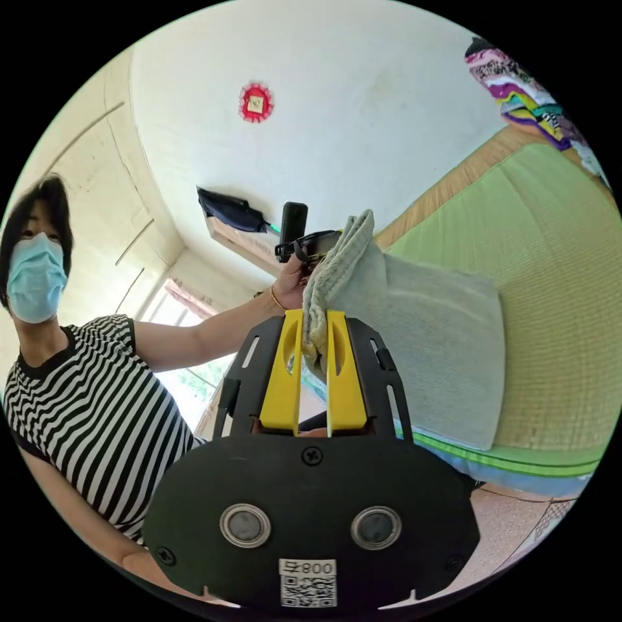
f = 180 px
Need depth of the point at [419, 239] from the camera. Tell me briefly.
Roughly 51.7 centimetres.
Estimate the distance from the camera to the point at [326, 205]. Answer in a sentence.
The camera is 95.3 centimetres from the point at [326, 205].
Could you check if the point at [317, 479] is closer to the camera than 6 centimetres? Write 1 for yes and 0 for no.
1
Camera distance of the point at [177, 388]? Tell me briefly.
238.8 centimetres from the camera.
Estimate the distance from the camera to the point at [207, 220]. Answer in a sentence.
It's about 166.4 centimetres away.
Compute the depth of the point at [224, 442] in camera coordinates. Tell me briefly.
Maybe 4.6 centimetres.
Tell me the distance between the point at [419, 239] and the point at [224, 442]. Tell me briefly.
About 67.8 centimetres.
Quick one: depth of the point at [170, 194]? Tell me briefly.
Roughly 135.4 centimetres.
